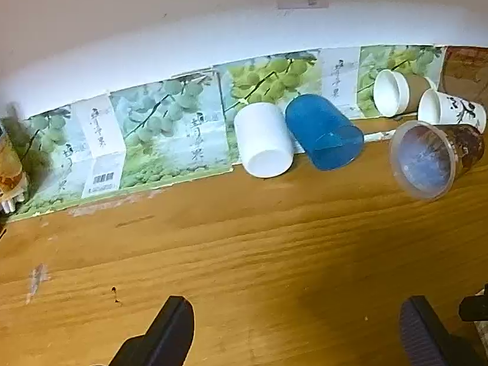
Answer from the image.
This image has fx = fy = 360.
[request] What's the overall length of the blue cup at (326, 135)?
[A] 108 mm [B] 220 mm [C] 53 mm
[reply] A
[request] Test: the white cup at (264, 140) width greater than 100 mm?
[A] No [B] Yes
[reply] A
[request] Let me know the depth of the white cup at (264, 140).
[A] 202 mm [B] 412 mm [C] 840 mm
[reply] B
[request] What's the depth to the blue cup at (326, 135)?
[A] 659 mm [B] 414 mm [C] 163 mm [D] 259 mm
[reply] B
